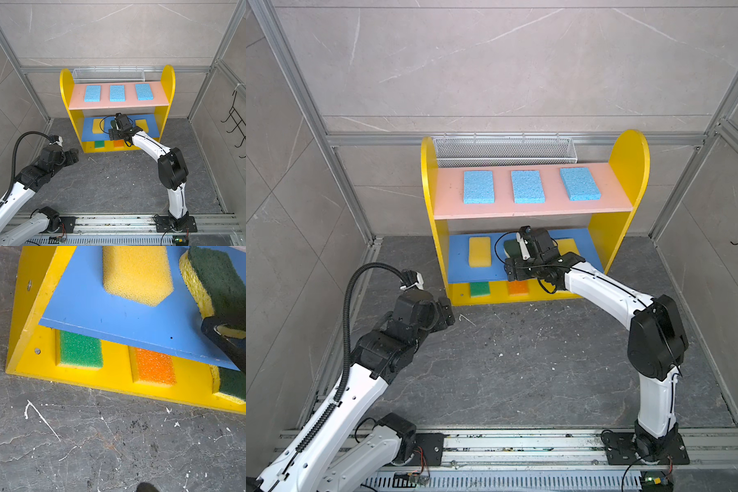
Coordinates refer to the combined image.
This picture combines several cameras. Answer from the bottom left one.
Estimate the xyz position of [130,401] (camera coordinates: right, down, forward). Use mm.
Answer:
(7, 49, 423)

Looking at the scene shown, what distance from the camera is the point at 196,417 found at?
489mm

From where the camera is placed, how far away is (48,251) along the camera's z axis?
0.570 feet

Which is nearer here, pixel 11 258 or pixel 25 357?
pixel 25 357

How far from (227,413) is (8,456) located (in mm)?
407

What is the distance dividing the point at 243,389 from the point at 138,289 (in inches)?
13.14

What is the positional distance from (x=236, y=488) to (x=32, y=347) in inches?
15.34

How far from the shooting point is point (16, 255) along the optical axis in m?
0.397

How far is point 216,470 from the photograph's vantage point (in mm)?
469

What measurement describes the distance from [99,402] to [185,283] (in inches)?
7.53

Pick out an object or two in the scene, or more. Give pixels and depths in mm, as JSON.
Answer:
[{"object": "dark-green scouring sponge", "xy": [234, 386], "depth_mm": 520}, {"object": "bright green sponge", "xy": [80, 349], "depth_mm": 363}, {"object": "orange sponge", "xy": [155, 367], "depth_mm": 434}]

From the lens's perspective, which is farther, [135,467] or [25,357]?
[135,467]

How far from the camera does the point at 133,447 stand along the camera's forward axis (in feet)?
1.292

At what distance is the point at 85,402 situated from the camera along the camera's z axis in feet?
1.226

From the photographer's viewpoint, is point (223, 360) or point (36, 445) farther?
point (223, 360)

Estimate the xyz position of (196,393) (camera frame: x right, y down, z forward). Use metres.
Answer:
(0.116, 0.040, 0.493)

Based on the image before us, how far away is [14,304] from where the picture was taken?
34.0cm

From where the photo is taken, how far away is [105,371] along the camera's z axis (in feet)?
1.315
